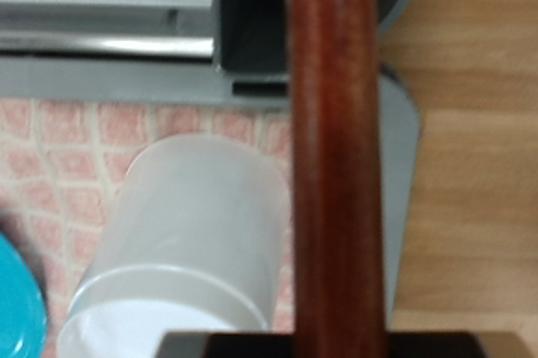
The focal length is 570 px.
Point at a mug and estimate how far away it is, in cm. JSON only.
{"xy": [180, 253], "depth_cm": 17.5}
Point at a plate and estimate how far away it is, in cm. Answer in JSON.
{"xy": [0, 312], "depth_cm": 28.0}
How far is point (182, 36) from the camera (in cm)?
18.9
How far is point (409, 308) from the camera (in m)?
0.407
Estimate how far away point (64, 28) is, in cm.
19.2
